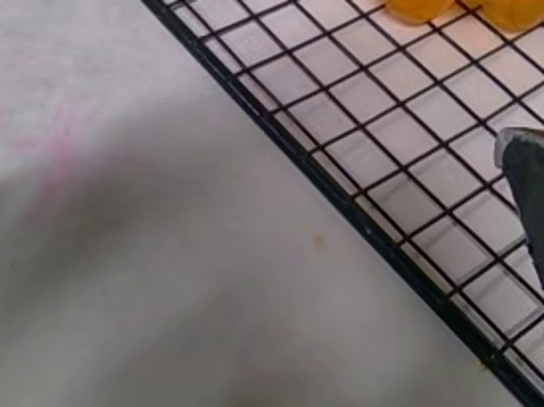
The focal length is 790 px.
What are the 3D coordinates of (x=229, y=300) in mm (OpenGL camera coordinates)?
(-8, -17, -142)

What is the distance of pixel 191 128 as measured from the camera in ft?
0.535

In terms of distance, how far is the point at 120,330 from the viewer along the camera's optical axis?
0.135 m

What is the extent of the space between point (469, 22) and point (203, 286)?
4.07 inches

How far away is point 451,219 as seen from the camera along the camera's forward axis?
0.165 m

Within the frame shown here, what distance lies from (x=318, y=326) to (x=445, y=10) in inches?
3.80

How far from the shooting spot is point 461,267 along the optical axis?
15.9cm

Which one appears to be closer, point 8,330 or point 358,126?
point 8,330

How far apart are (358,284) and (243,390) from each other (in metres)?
0.031

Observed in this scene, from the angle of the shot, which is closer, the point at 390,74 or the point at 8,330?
the point at 8,330

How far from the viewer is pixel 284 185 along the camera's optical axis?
160mm

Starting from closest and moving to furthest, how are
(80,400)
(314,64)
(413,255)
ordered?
1. (80,400)
2. (413,255)
3. (314,64)

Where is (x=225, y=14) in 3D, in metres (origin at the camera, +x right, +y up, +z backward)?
(-0.011, 0.045, -0.187)

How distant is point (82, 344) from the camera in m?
0.131

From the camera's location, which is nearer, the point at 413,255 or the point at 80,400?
the point at 80,400

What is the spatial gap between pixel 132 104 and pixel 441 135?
6.7cm

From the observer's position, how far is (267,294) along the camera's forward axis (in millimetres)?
145

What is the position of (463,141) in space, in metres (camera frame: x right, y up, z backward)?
(0.041, 0.014, -0.178)

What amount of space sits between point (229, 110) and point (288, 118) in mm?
13

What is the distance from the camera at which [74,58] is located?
166 mm

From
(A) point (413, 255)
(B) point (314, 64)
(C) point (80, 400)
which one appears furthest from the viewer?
(B) point (314, 64)

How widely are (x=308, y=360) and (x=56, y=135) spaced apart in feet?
0.212

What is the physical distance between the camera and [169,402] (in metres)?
0.130
